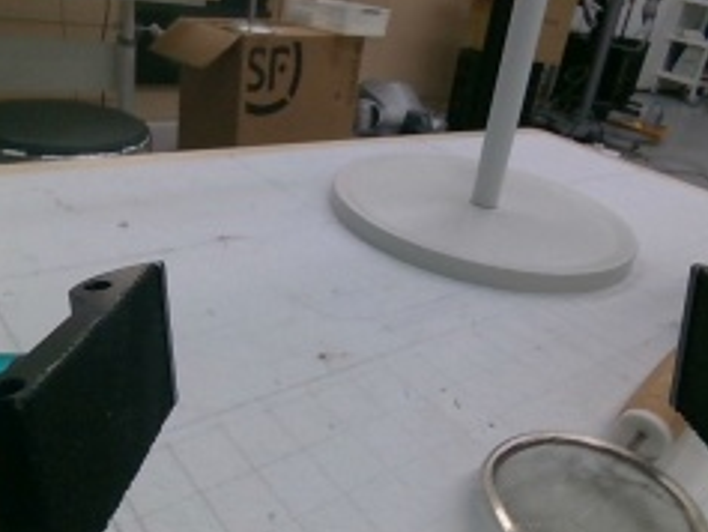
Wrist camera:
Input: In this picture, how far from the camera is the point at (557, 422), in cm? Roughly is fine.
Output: 26 centimeters, roughly.
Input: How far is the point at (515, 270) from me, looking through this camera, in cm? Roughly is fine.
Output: Estimated at 36 centimeters.
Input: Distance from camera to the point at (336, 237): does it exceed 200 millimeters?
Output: Yep
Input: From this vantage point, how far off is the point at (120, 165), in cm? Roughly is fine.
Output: 45 centimeters from the camera.
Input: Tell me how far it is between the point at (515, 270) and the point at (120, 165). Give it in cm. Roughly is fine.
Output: Estimated: 27 centimeters.
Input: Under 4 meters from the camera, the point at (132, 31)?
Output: Yep
